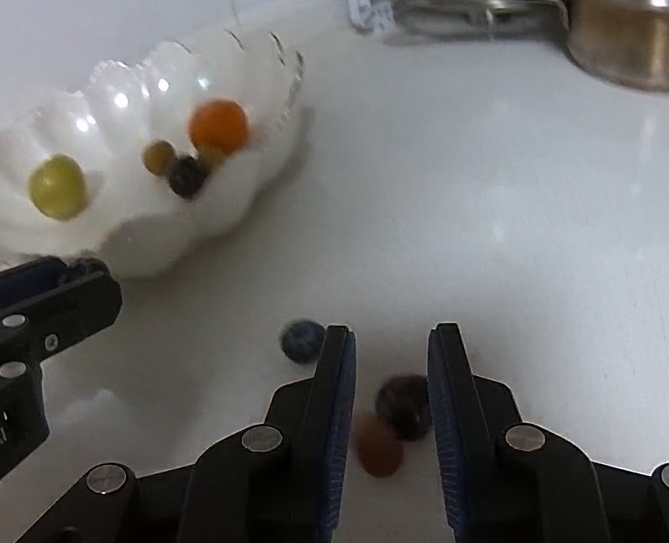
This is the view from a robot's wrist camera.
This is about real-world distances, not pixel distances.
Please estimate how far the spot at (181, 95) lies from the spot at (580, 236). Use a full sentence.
The straight-line distance between the spot at (181, 95) and the spot at (580, 236) is 34.7 cm.

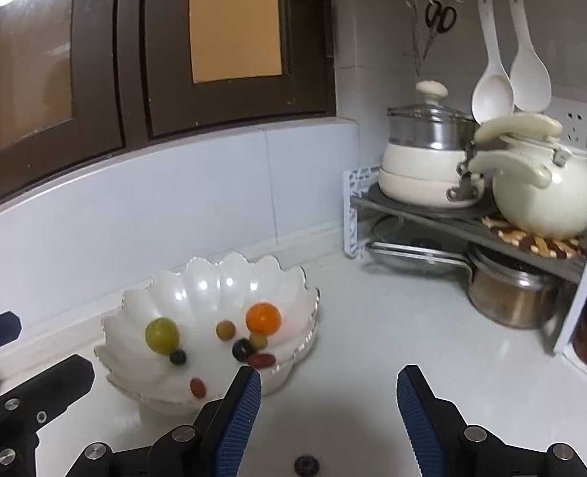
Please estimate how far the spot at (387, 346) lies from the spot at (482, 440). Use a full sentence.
The straight-line distance between the spot at (387, 346) and the spot at (482, 440) is 32.8 cm.

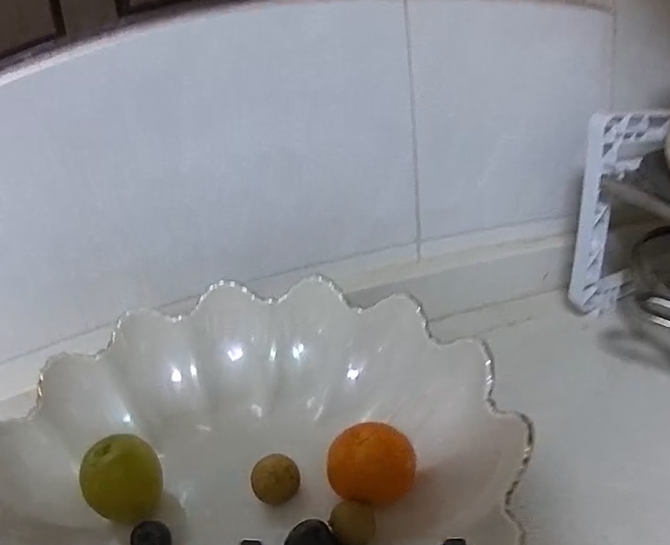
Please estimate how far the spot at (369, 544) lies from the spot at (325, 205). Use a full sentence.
The straight-line distance between the spot at (369, 544) and the spot at (325, 205) is 22.4 cm.

